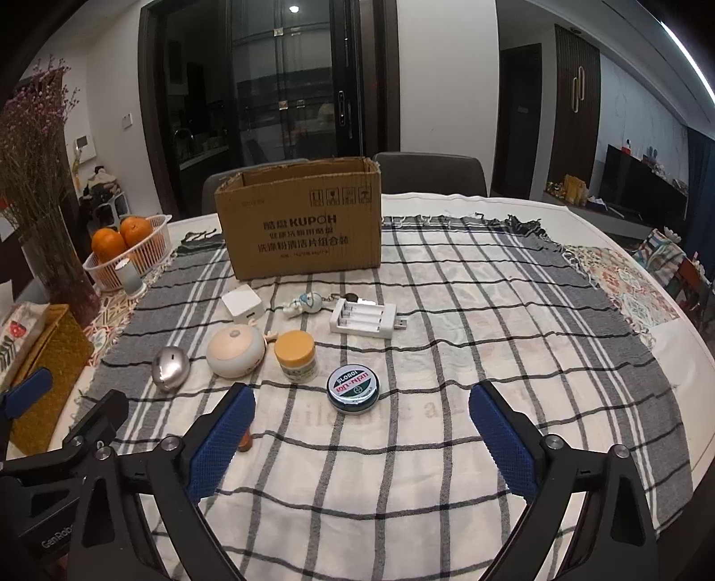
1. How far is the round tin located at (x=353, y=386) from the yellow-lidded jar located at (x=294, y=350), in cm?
6.6 cm
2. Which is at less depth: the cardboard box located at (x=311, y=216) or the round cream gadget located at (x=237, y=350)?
the round cream gadget
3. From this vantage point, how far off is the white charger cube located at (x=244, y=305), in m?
0.339 m
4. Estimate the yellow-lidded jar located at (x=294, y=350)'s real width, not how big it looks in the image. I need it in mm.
37 mm
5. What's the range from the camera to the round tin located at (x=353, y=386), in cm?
24.8 cm
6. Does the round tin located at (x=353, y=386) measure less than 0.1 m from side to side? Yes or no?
yes
